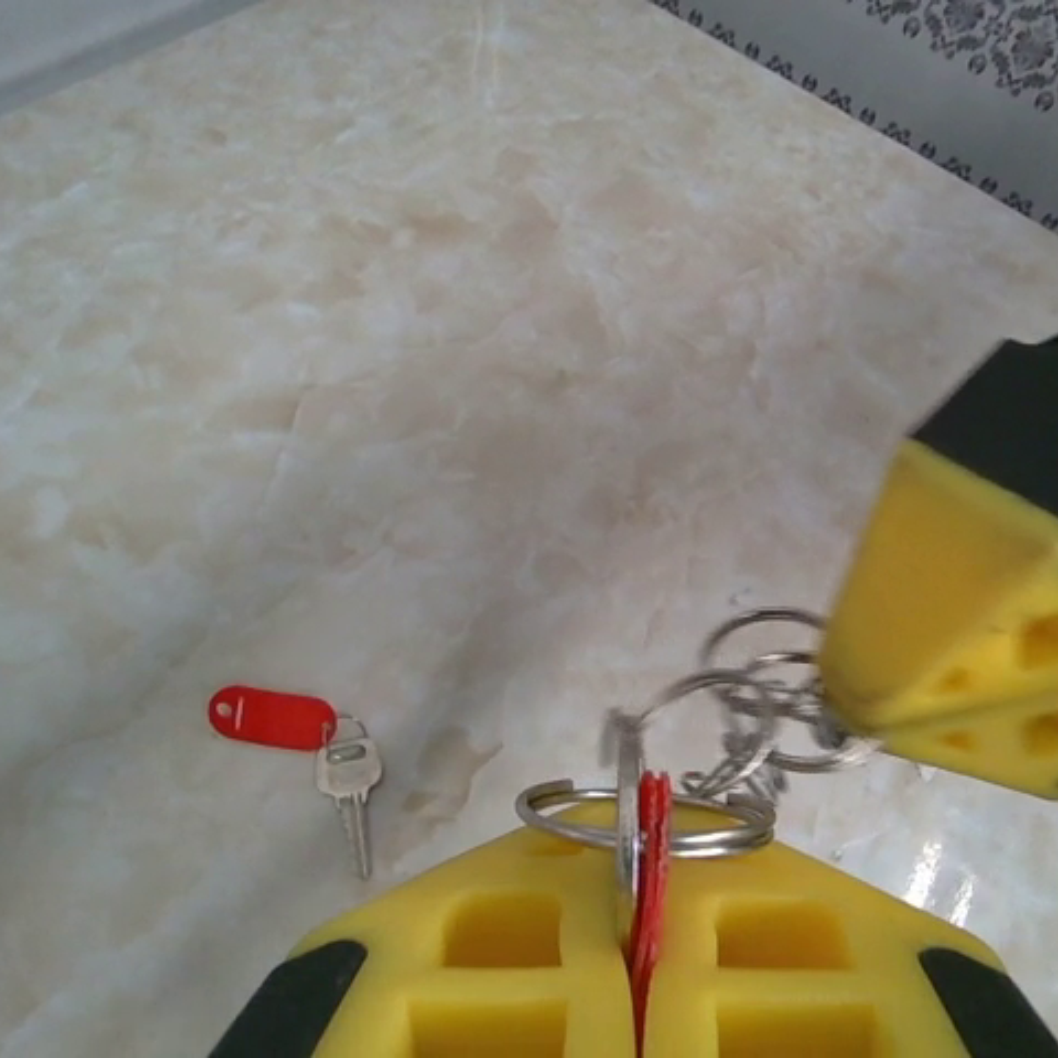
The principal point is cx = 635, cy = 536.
Question: What are the coordinates, in meters, of the key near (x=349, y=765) in a camera-centered frame with axes x right, y down, z forward?
Answer: [-0.113, 0.091, 0.342]

Question: camera frame is x right, y down, z forward. where is the red tag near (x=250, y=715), in meters?
Answer: [-0.150, 0.070, 0.335]

